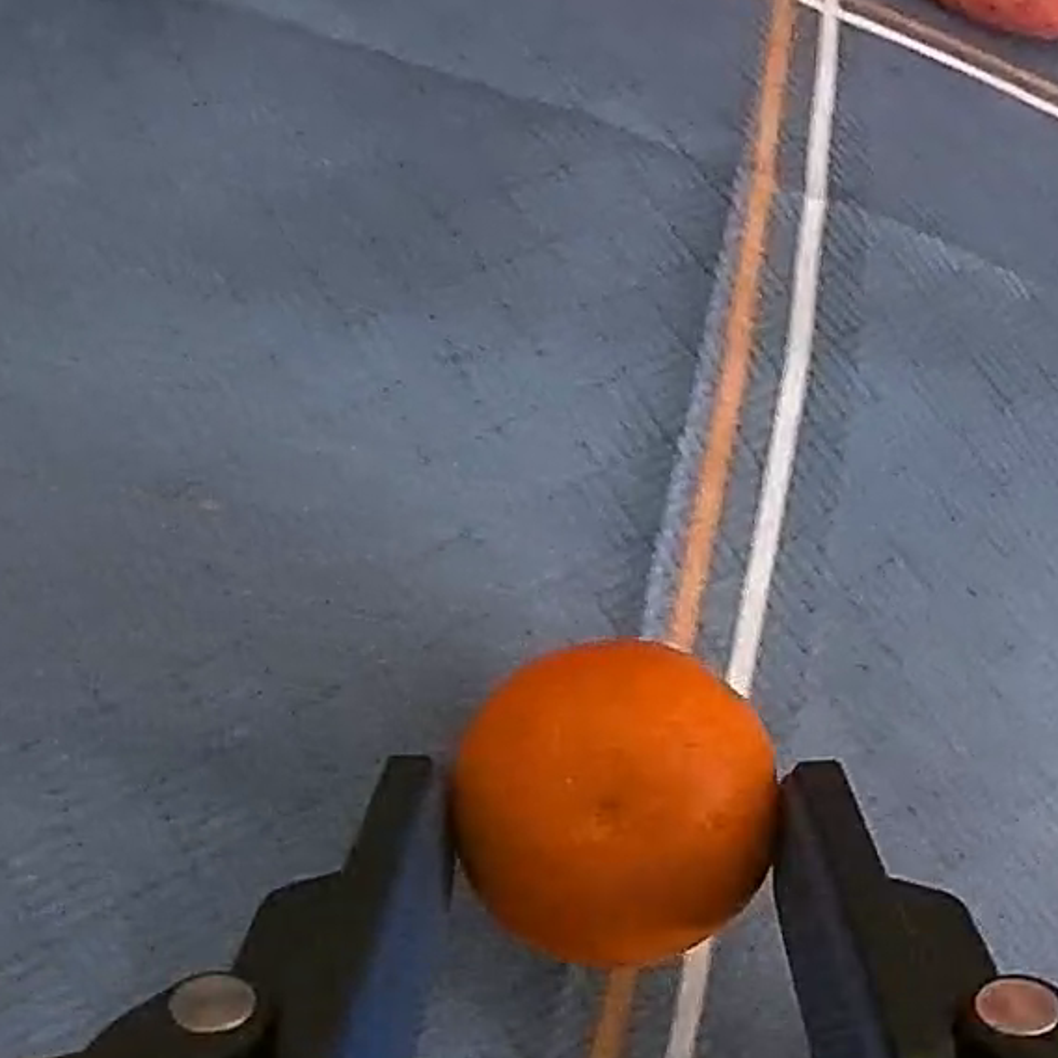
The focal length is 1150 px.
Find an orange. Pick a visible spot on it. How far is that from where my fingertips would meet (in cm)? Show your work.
Where the fingertips would meet: at (595, 781), depth: about 13.1 cm
Orange: at (615, 785), depth: about 11.4 cm
Forward = object depth - fingertip depth = 11.4 - 13.1 = -1.7 cm
Right of the fingertips: about 0.2 cm
Down from the fingertips: about -0.4 cm
Straight-line distance = sqrt(forward^2 + right^2 + down^2) = sqrt((-1.7)^2 + 0.2^2 + (-0.4)^2) = 1.8 cm
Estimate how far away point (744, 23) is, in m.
0.20
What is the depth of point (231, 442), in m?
0.15
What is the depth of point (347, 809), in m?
0.14
